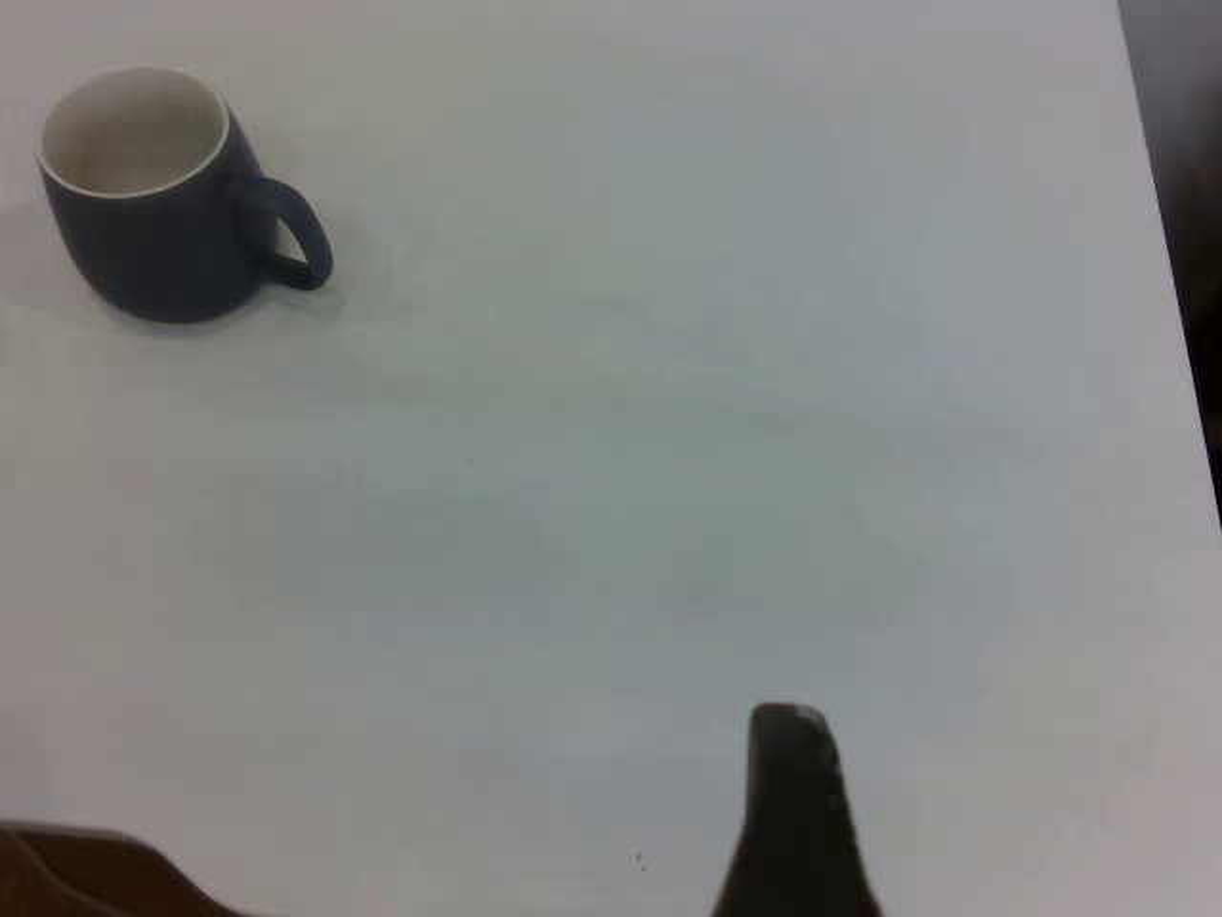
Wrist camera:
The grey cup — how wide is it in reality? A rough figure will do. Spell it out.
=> Nine centimetres
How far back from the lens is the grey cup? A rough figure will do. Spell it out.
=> Forty-eight centimetres
